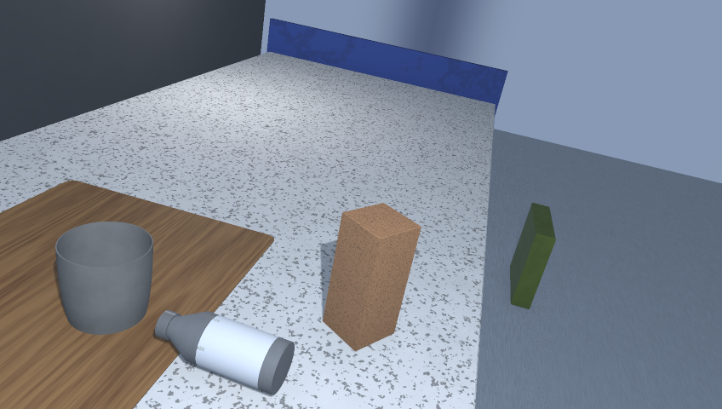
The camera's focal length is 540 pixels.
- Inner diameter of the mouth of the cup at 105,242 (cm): 9.6 cm
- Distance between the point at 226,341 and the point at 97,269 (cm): 15.4 cm
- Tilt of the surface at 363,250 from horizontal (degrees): 90°
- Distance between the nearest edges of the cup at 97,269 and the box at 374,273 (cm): 20.9 cm
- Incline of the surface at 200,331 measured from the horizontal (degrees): 35°
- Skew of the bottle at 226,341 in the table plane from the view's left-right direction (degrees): 18°
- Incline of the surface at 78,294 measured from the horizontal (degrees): 88°
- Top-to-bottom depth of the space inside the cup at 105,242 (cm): 8.6 cm
